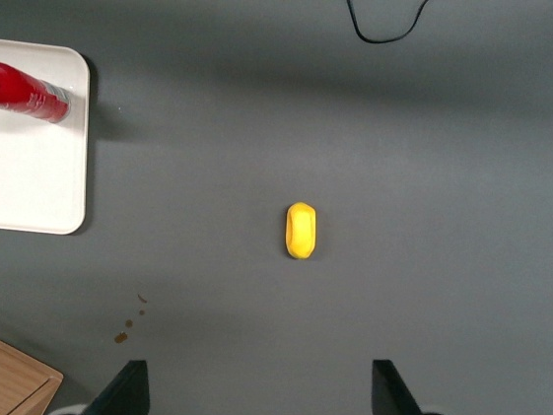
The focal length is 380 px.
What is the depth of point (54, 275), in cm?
58.1
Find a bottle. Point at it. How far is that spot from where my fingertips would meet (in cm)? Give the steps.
Where the fingertips would meet: at (255, 367), depth ≈ 15.5 cm
Bottle: at (0, 84), depth ≈ 41.8 cm
Forward = object depth - fingertip depth = 41.8 - 15.5 = 26.3 cm
Right of the fingertips ≈ -30.1 cm
Down from the fingertips ≈ -22.3 cm
Straight-line distance = √(forward² + right² + down²) = √(26.3² + (-30.1)² + (-22.3)²) = 45.8 cm
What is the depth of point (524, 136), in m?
0.580
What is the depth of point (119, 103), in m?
0.551
